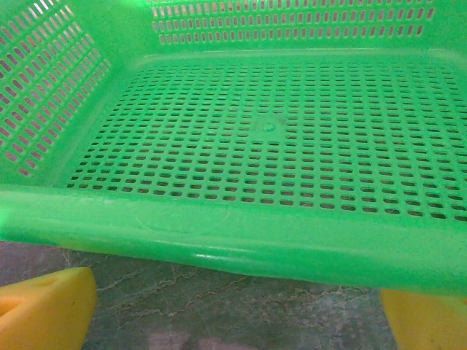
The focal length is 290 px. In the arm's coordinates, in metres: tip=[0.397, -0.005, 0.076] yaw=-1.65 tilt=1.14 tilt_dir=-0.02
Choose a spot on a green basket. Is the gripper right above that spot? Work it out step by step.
Green basket: pixel (265, 138)
Spot straight below the gripper: (237, 279)
Offset right in the picture ≈ 0.013 m
Offset up in the picture ≈ 0.115 m
Picture right, in the arm's axes = (cos(yaw), sin(yaw)) = (cos(-1.65), sin(-1.65)) = (-0.079, -0.997)
Picture up, in the arm's axes = (-sin(yaw), cos(yaw)) = (0.997, -0.079)
Move = offset right · picture right + offset up · picture up = 0.013 · (-0.079, -0.997) + 0.115 · (0.997, -0.079) = (0.114, -0.022) m
New position = tip + move = (0.397, -0.005) + (0.114, -0.022) = (0.511, -0.027) m
Distance to move = √(0.114² + (-0.022)²) = 0.116 m
Lined up (within 0.02 m)? 0.116 ≥ 0.02, so no
